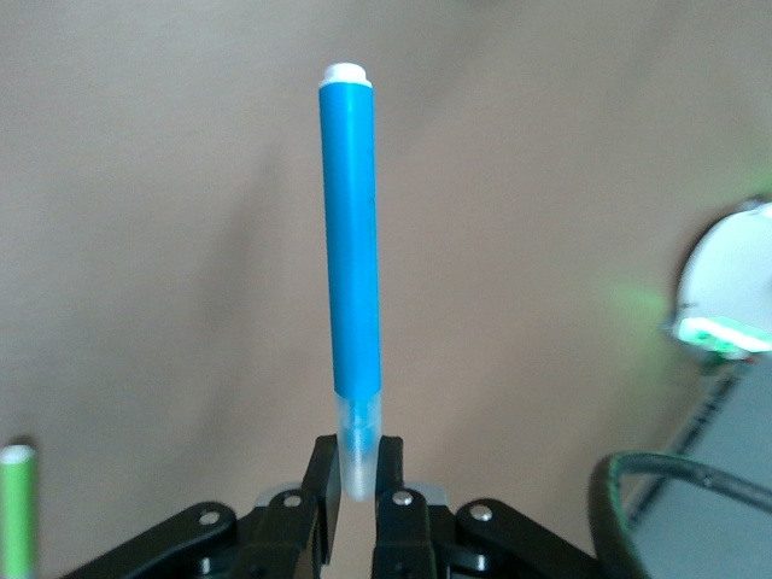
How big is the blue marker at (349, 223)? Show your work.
Actual span ≈ 12.7 cm
Edges: (345, 63), (358, 499)
Span in the image = √((358 − 345)² + (499 − 63)²) = 436 px
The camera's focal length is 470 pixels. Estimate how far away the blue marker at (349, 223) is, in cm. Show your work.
Depth = focal length × actual span / span in the image = 470 × 12.7 / 436 = 13.7 cm
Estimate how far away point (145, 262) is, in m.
0.300
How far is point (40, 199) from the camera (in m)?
0.265
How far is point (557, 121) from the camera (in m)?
0.393
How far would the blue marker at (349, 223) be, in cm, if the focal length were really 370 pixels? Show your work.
Depth = focal length × actual span / span in the image = 370 × 12.7 / 436 = 10.8 cm
